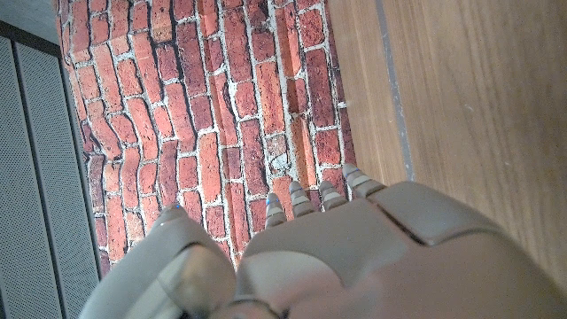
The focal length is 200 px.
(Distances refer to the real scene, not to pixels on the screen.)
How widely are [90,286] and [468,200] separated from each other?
1.665 metres

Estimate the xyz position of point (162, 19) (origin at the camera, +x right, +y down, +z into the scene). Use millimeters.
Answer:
(-326, -373, 552)

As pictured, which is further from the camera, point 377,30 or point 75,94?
point 75,94

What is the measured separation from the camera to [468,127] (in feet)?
0.472

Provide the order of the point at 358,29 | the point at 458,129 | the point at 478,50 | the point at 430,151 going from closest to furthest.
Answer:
1. the point at 478,50
2. the point at 458,129
3. the point at 430,151
4. the point at 358,29

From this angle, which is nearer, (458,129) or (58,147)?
(458,129)

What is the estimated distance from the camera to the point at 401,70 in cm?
21.7

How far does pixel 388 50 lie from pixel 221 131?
438 millimetres

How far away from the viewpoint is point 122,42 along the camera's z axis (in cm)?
56.2

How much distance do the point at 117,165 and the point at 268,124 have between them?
0.505m

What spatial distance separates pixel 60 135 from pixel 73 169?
19.2cm

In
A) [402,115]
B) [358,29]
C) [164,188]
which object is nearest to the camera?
[402,115]

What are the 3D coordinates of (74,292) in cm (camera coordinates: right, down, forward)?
(-109.0, 62.8, 105.3)

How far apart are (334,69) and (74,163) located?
1.525m

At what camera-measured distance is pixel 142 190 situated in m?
0.589

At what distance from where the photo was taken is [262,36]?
20.65 inches

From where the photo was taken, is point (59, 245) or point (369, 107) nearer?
point (369, 107)

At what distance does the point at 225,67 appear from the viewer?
1.758 feet

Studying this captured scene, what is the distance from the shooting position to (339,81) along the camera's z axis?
0.497m

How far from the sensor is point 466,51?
134mm

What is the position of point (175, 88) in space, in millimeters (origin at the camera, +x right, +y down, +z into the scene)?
(-292, -199, 558)

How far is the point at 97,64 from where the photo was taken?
0.581m

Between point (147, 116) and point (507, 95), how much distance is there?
28.11 inches
